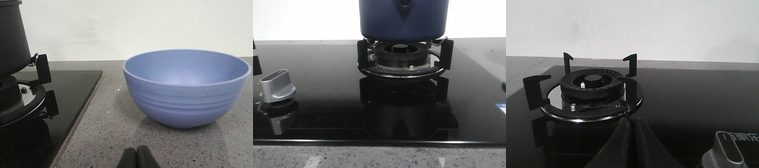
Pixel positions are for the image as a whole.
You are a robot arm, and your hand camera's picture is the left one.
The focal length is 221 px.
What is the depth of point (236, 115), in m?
0.299
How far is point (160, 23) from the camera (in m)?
0.543
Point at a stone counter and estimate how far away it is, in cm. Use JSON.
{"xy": [208, 157], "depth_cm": 22.6}
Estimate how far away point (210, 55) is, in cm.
32.0
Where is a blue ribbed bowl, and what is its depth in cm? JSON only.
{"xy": [188, 86], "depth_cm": 20.5}
